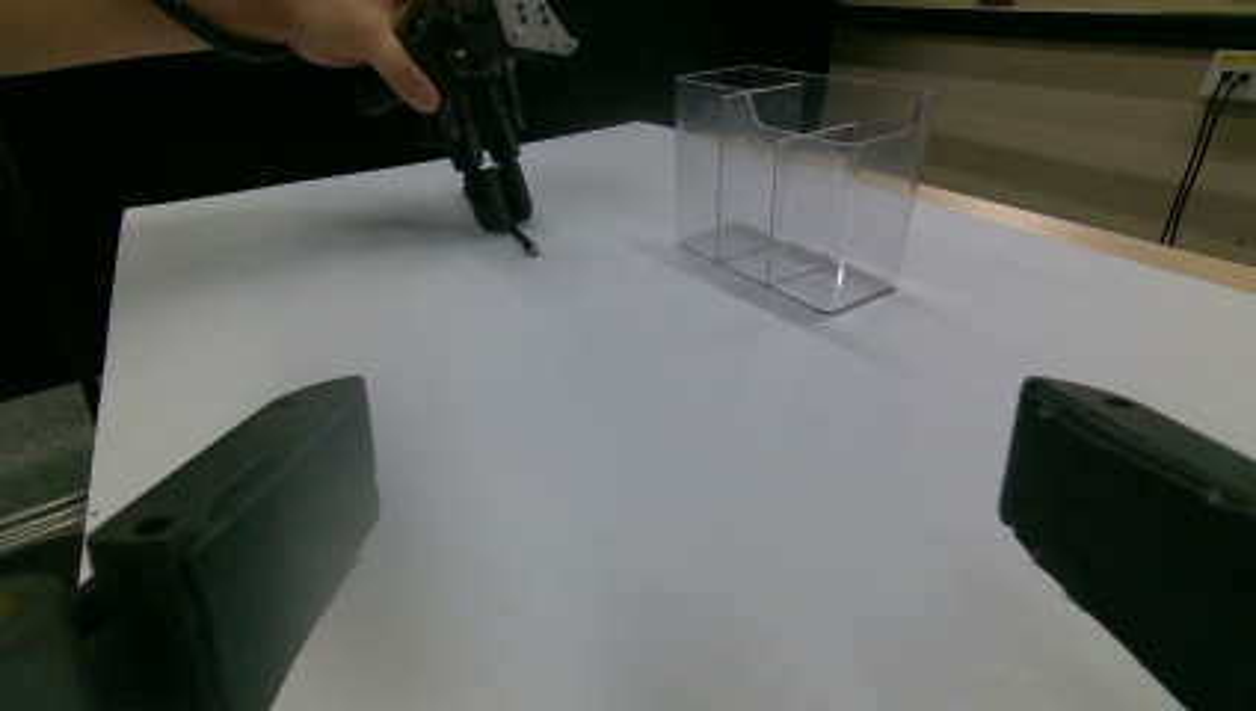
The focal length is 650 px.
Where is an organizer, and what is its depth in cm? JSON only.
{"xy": [801, 143], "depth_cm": 29.7}
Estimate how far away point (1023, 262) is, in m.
0.36
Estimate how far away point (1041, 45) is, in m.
1.26
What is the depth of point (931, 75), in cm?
144.7
